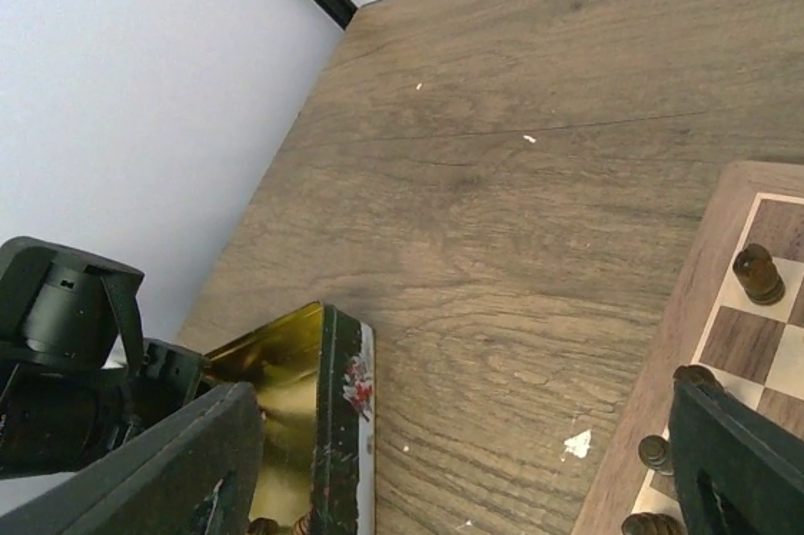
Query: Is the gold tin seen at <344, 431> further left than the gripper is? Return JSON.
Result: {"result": true}
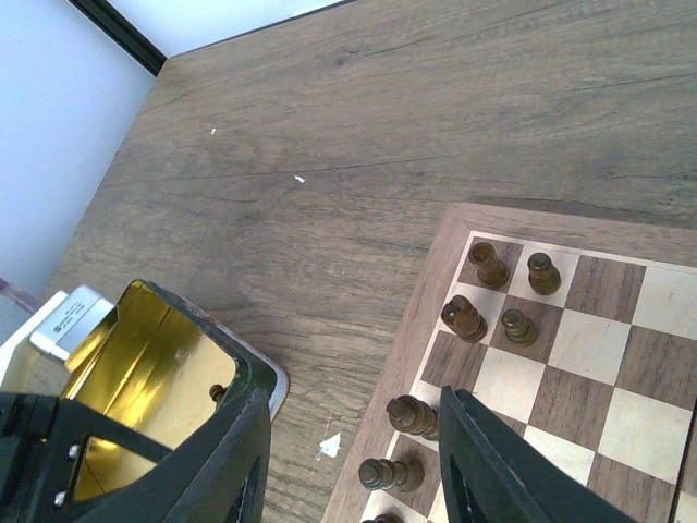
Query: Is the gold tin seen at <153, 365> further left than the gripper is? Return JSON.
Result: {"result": true}
